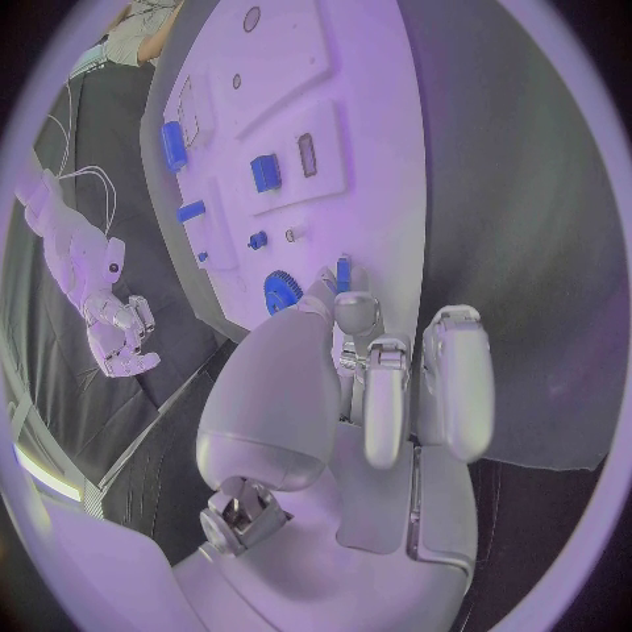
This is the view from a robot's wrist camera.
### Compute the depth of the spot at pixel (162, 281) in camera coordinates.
Approximately 80.2cm.

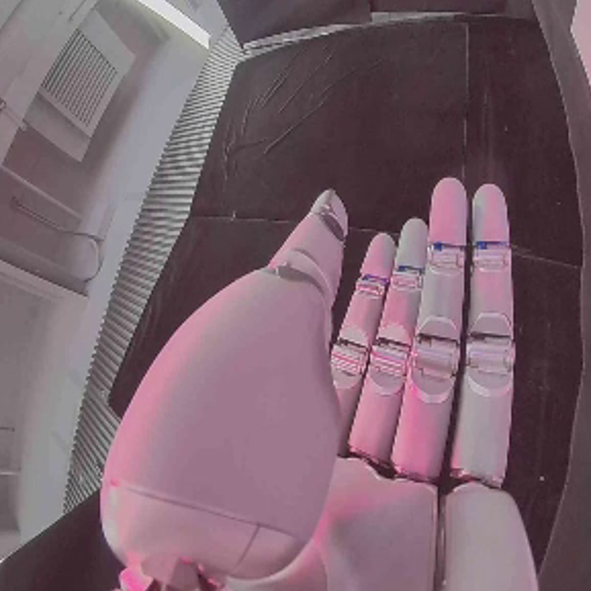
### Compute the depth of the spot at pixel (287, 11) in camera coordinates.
Approximately 101.1cm.

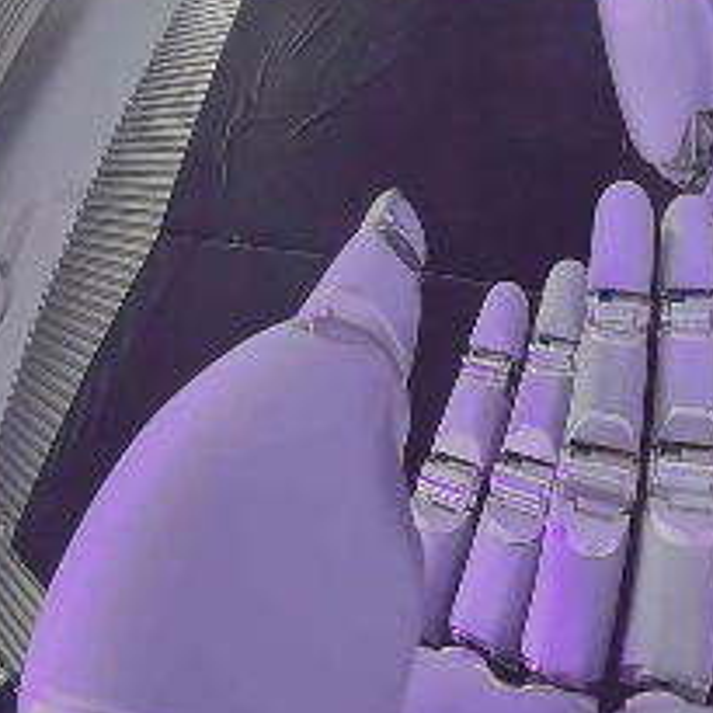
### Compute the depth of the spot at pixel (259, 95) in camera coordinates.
Approximately 109.6cm.

